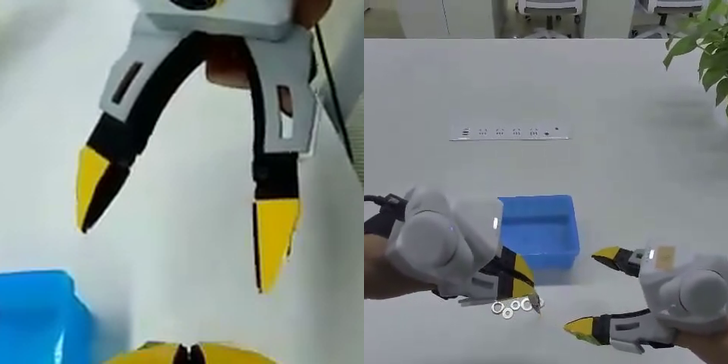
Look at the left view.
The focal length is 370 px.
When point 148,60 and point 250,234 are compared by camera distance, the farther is point 250,234.
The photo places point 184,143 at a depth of 0.351 m.
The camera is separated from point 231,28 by 0.165 m.
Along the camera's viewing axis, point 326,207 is 0.278 m out.
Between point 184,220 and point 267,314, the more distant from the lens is point 184,220.
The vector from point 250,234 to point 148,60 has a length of 0.152 m.
